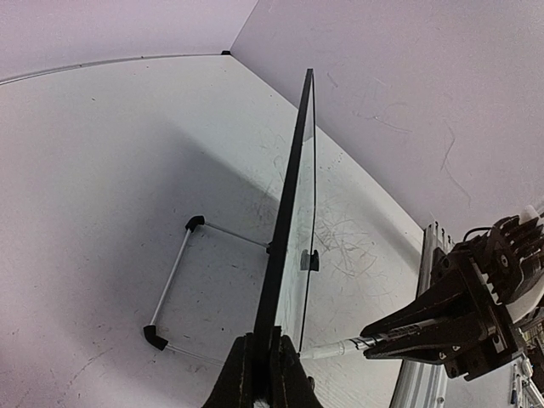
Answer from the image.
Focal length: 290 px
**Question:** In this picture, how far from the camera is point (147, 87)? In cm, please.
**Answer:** 46.0

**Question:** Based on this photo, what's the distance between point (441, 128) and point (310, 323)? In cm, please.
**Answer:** 54.6

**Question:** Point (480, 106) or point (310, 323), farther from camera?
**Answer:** point (480, 106)

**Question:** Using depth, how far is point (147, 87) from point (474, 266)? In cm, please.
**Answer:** 52.5

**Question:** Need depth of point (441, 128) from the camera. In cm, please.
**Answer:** 58.4

